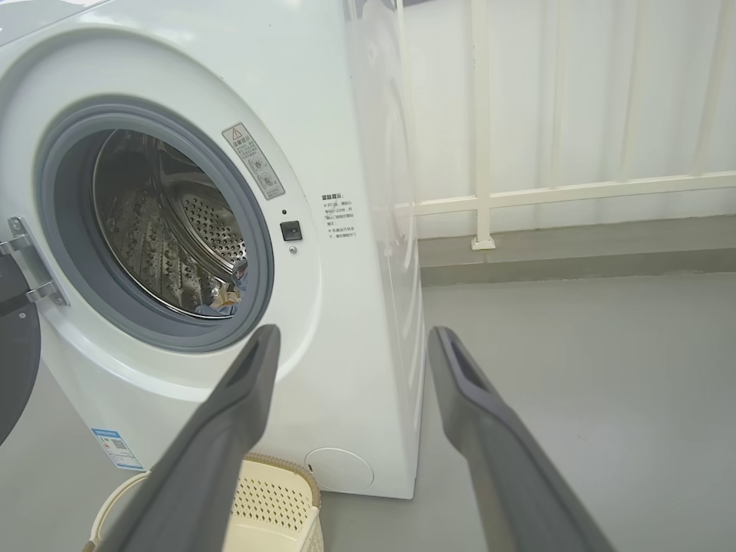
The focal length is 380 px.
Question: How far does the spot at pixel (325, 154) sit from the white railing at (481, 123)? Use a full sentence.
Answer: The distance separating the white railing at (481, 123) and the spot at pixel (325, 154) is roughly 32.5 inches.

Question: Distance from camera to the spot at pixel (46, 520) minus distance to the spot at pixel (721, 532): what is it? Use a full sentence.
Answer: The distance from the camera to the spot at pixel (46, 520) exceeds that to the spot at pixel (721, 532) by 5.5 inches.

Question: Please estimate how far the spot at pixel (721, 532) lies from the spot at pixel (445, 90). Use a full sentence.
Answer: The Euclidean distance from the spot at pixel (721, 532) to the spot at pixel (445, 90) measures 41.1 inches.

